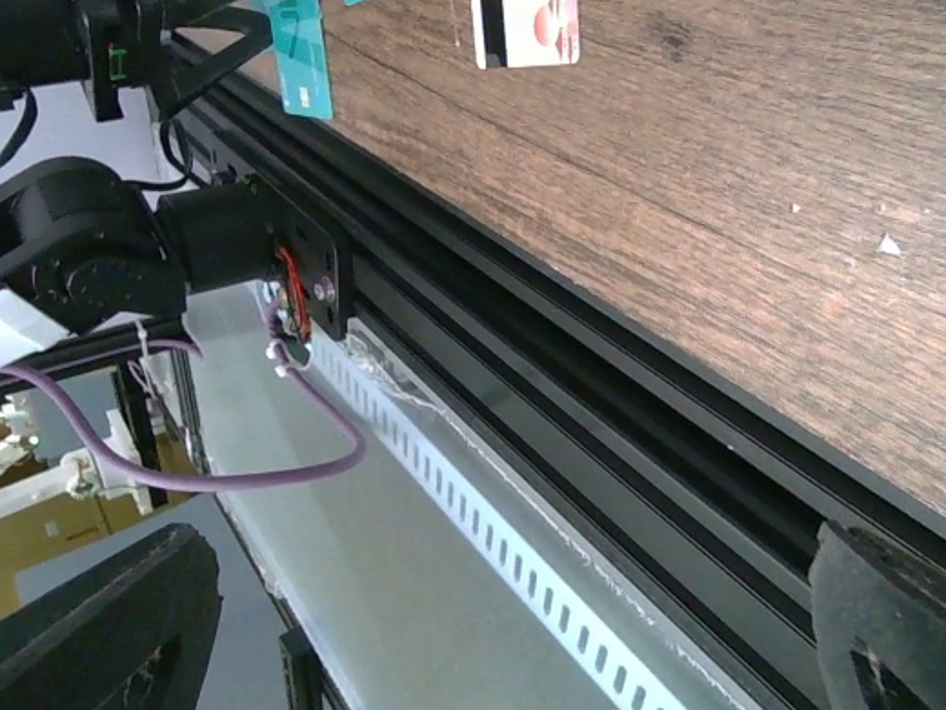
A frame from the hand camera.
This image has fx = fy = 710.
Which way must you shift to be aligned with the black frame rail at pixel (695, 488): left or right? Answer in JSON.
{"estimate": "right"}
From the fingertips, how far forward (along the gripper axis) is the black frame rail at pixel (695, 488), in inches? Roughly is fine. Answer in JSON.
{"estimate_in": 5}
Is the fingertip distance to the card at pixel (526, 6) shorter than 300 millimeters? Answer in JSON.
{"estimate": true}
